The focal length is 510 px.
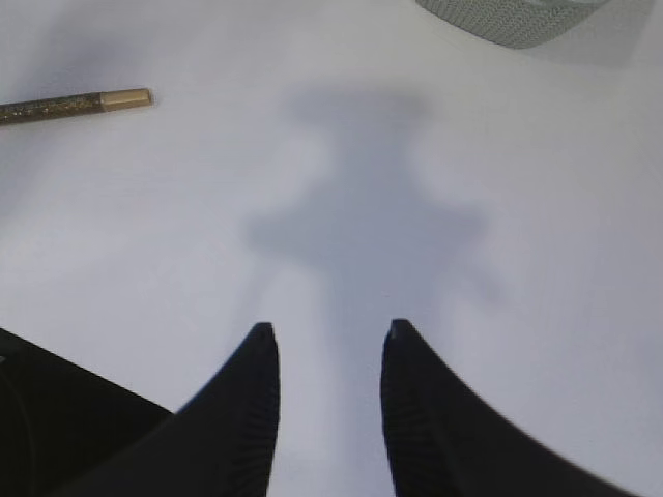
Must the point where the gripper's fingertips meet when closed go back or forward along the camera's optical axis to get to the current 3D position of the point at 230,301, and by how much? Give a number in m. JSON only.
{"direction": "forward", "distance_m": 0.241}

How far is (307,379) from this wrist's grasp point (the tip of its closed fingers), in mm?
250

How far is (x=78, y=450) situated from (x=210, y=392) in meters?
0.42

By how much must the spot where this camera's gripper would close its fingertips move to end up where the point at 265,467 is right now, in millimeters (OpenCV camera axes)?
(-12, 21, -21)

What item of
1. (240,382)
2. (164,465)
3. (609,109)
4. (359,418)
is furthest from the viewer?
(609,109)

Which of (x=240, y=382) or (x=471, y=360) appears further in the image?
(x=471, y=360)

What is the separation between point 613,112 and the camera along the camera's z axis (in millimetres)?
406

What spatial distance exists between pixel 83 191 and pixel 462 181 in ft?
0.91

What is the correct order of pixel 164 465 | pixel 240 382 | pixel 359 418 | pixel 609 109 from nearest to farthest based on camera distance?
pixel 164 465
pixel 240 382
pixel 359 418
pixel 609 109

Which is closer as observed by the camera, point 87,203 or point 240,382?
point 240,382

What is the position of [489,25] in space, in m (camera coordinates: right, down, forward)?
(0.116, -0.151, 0.382)

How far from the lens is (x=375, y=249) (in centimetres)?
37.6

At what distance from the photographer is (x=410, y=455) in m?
0.09

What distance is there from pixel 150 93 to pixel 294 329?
203 mm

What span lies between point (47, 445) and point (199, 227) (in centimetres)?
23.9

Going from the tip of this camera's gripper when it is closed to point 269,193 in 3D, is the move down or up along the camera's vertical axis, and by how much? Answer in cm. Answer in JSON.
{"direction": "up", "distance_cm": 5.1}

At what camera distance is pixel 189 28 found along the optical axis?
0.39 meters

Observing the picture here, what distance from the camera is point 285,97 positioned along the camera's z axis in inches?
15.27

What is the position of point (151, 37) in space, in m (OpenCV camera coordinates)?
(-0.137, -0.144, 0.387)

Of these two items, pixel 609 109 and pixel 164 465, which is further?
pixel 609 109

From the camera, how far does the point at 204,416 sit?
7.9 cm

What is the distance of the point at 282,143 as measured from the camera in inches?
15.05

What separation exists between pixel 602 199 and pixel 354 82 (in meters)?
0.21

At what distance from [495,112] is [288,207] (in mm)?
178

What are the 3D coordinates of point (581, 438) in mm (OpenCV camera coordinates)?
(177, 150, 366)

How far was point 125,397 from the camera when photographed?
0.41 m

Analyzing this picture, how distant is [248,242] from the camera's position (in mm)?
369
